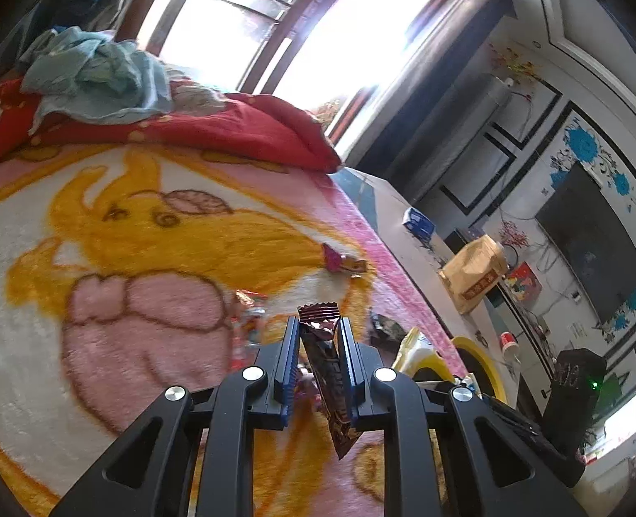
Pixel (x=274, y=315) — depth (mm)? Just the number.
219
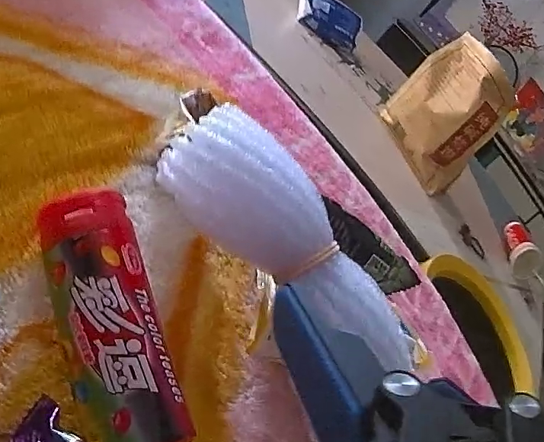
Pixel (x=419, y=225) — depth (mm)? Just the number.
731
